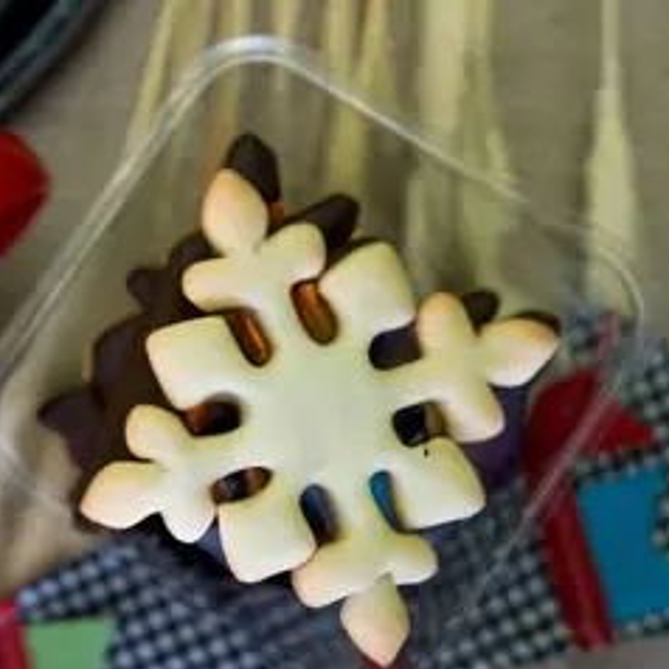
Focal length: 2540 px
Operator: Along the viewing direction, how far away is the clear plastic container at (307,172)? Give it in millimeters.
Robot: 524 mm.
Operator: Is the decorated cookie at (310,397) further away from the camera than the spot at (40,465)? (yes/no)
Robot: No.
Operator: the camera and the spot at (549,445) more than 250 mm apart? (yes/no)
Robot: Yes.
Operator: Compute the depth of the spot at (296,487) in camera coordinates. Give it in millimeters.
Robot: 450 mm.
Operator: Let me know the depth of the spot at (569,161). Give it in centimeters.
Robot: 53.0 cm.
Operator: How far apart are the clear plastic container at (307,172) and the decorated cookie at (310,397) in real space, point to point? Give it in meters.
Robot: 0.092 m.
